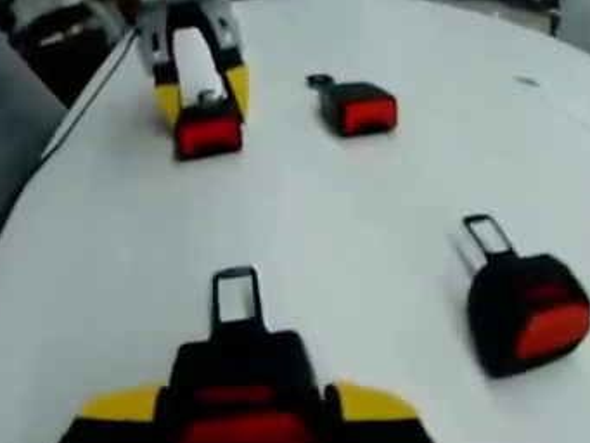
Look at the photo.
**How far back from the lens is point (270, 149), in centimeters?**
27.4

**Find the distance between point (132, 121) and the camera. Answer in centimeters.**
35.6

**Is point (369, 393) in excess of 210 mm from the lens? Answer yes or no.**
No.

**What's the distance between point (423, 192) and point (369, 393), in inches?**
6.0

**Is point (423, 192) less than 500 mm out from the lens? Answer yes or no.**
Yes.

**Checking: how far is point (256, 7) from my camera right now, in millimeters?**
1160

